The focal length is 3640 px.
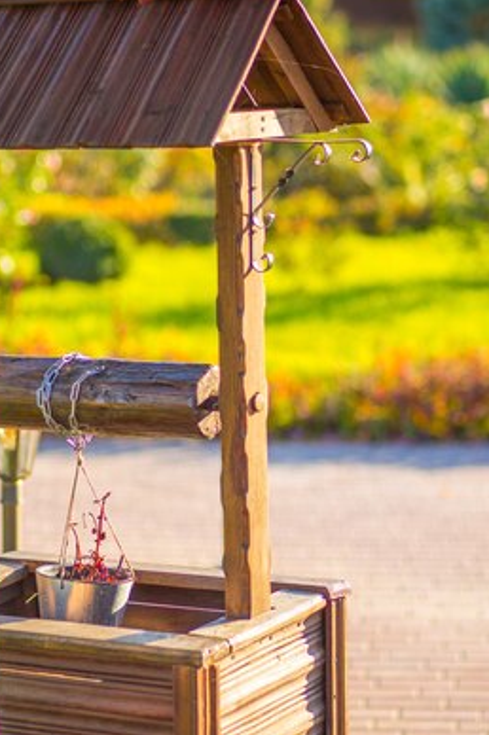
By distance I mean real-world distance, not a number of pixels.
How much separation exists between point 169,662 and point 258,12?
1.29 m

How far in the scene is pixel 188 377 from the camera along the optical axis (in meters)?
7.38

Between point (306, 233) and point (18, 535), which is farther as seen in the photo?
point (306, 233)

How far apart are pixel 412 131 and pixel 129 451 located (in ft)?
44.3

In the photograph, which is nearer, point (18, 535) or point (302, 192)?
point (18, 535)

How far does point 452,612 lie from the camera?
14.6 metres

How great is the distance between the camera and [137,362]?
7587 mm

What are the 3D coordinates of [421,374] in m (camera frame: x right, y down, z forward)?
(1.06, 0.04, 21.78)

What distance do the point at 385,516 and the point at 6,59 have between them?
10307 millimetres

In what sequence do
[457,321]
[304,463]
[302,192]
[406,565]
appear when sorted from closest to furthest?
[406,565]
[304,463]
[457,321]
[302,192]

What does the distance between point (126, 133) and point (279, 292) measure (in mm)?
24400

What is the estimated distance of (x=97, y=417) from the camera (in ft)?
24.8

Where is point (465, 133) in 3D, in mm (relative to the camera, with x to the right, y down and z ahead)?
(1937, -2054, 31969)

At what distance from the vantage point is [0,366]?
7.86 m

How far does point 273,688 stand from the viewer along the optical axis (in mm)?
7710

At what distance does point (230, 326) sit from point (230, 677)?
2.36ft

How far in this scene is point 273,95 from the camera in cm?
798

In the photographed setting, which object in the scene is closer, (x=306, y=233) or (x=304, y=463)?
(x=304, y=463)

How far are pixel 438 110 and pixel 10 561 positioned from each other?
27650 mm

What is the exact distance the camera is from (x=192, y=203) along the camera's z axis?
4043 cm

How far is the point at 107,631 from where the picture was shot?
24.4 feet

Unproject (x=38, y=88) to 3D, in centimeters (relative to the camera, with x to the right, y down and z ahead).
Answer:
(-42, -58, 748)

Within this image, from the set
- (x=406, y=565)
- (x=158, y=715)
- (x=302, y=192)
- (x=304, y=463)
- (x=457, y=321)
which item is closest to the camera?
(x=158, y=715)
